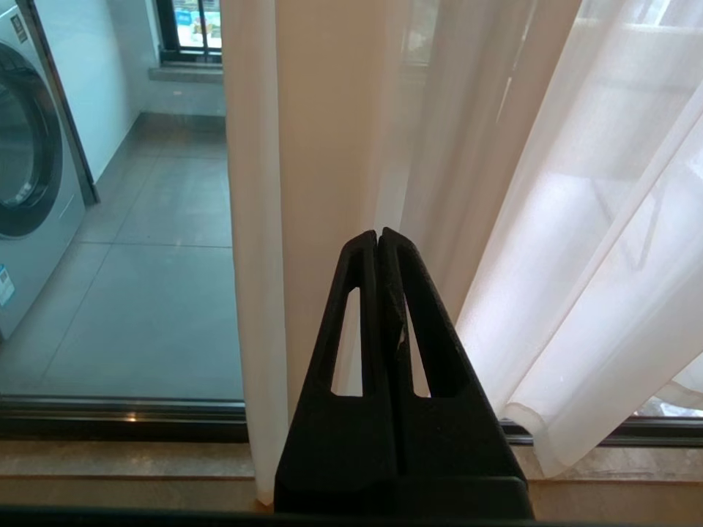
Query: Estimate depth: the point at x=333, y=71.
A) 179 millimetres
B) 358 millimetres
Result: B
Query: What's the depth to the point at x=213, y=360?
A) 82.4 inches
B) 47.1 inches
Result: B
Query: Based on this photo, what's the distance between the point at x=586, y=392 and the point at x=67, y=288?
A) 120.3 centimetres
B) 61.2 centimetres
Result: A
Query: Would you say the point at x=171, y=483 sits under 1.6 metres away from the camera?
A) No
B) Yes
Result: B
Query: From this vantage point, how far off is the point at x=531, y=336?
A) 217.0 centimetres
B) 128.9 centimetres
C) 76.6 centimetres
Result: C
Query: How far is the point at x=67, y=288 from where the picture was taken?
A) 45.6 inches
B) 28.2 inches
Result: A
